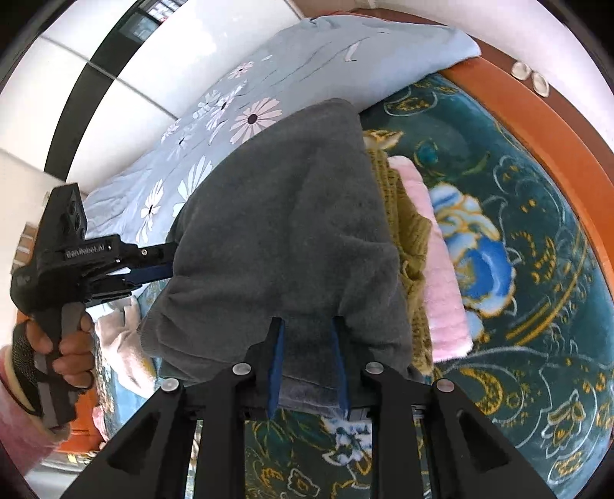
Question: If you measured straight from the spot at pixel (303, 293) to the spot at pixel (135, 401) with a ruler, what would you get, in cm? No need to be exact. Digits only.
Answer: 71

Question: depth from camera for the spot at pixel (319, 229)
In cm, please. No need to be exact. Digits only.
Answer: 14

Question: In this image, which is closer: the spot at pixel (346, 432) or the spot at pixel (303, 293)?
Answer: spot at pixel (303, 293)

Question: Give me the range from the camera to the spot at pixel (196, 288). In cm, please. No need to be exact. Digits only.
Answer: 17

